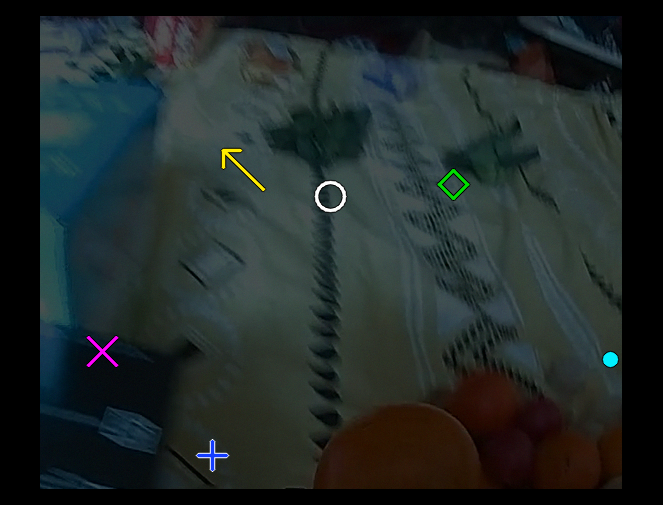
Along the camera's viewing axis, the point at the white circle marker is 53.2 centimeters out.
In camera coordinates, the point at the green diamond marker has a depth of 66.0 centimeters.
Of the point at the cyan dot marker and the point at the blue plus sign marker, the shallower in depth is the point at the blue plus sign marker.
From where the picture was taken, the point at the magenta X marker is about 17.9 centimeters away.
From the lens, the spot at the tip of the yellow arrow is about 59.9 centimeters away.
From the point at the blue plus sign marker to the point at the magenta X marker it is 10.6 centimeters.
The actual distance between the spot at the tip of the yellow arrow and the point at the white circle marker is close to 14.9 centimeters.
